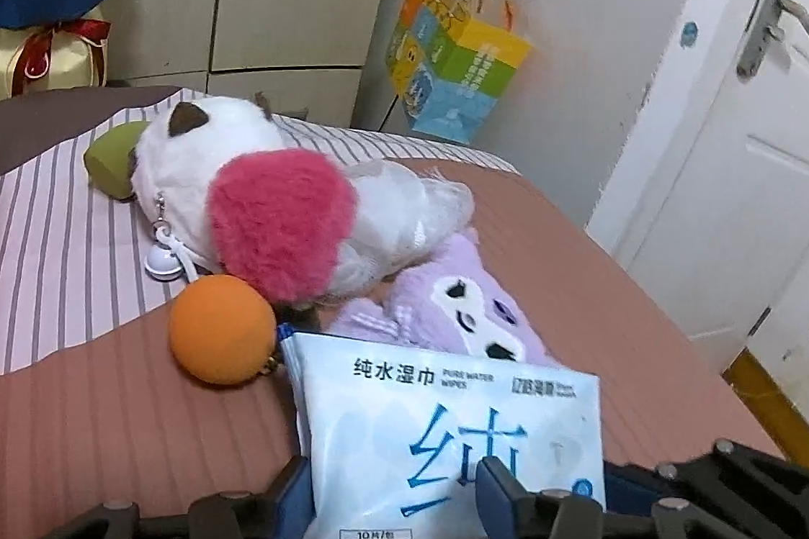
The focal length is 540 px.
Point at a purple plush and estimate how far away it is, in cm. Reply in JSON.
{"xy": [459, 306], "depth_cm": 21.0}
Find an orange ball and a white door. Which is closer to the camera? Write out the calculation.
Orange ball: pixel (222, 328), depth ≈ 18.1 cm
White door: pixel (783, 119), depth ≈ 67.7 cm
Comparison: 18.1 < 67.7
Answer: orange ball
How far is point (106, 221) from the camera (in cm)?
25.3
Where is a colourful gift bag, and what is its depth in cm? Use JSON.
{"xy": [459, 76], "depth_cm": 67.7}
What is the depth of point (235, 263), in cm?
19.4
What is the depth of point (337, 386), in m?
0.15
